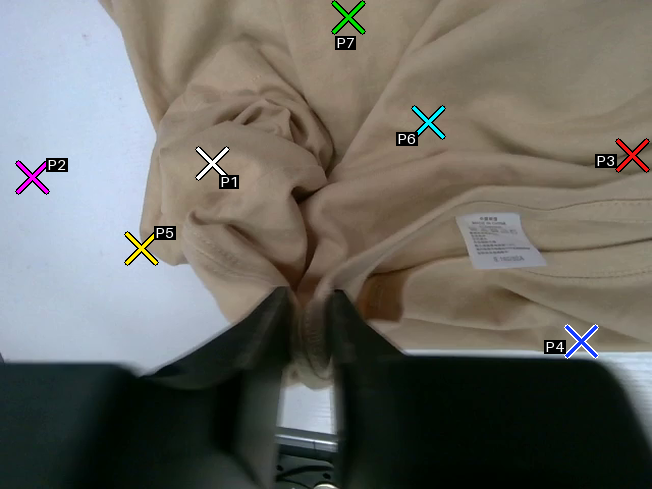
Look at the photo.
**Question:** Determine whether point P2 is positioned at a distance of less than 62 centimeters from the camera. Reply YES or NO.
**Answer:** YES

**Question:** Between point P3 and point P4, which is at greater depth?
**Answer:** For point P3 versus point P4, the deeper object is point P4.

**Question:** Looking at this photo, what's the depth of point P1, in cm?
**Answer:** The estimated depth of point P1 from the camera is 17.4 centimeters.

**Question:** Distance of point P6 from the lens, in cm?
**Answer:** Relative to the camera, point P6 sits at a depth of 17.7 centimeters.

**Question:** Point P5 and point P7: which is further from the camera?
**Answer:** Seen from the camera, of point P5 and point P7 the further one is point P5.

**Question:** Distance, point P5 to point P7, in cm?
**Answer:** The distance separating point P5 and point P7 is roughly 20.7 centimeters.

